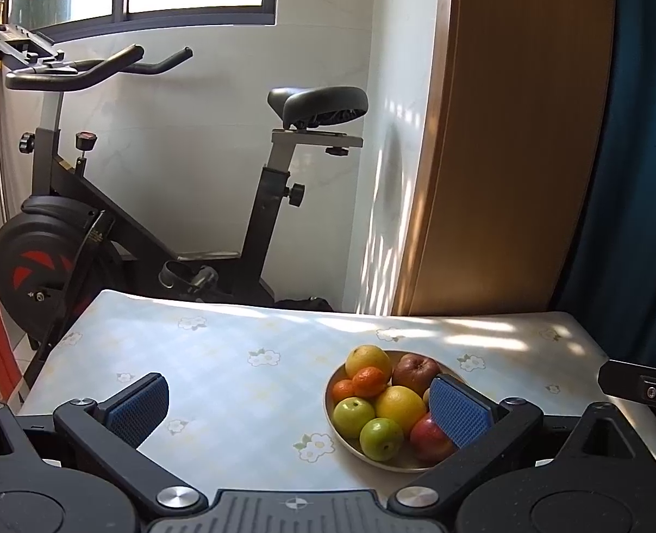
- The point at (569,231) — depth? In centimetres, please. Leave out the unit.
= 66.1
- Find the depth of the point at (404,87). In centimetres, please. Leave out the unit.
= 74.3
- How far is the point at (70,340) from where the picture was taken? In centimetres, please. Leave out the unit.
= 52.5
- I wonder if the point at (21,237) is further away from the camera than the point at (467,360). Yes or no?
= Yes.
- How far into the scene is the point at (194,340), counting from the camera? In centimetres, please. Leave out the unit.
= 56.9
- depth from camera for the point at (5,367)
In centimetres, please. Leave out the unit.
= 70.0
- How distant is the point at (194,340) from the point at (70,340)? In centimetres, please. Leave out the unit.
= 20.1
